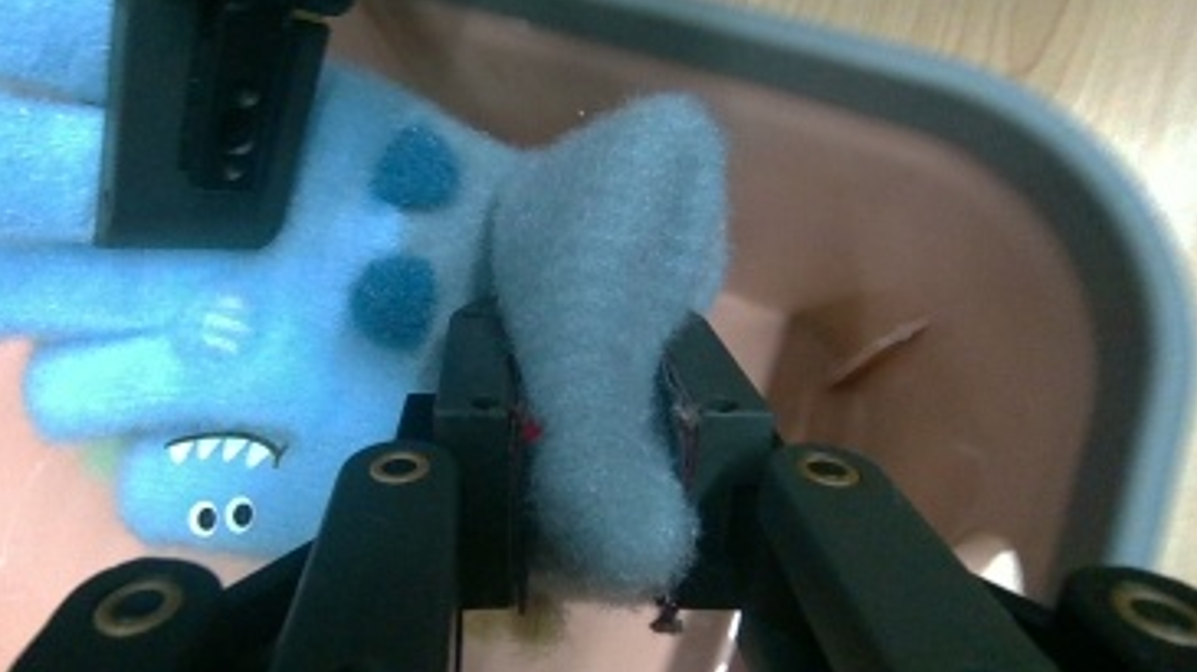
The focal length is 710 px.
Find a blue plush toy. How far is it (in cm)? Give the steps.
Position in the image: (237, 358)
Edges: (233, 549), (354, 72)
Size in pixels = √((354 - 233)² + (549 - 72)²) = 492 px
Actual size ≈ 7.9 cm
Depth = focal length · actual size / size in pixels = 710 · 7.9 / 492 = 11.4 cm
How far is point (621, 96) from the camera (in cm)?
12.2
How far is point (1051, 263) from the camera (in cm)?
9.5
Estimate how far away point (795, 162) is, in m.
0.12
